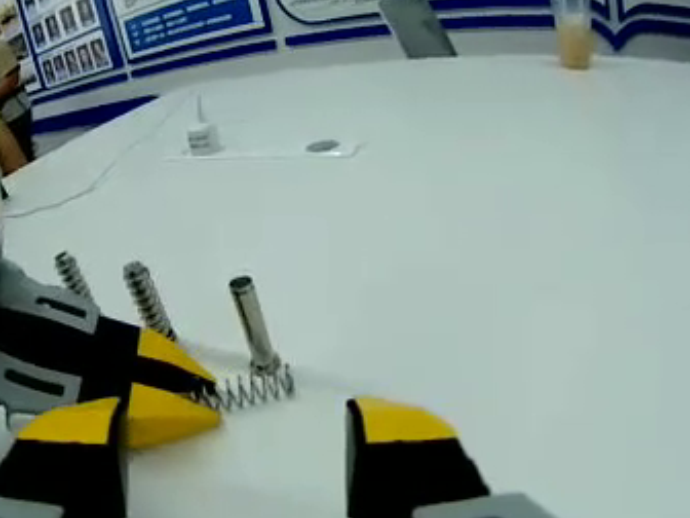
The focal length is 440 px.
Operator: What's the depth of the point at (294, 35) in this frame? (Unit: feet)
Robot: 7.0
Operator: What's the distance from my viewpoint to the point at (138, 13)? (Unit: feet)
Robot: 7.5
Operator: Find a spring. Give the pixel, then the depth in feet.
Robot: (253, 393), 0.7 ft
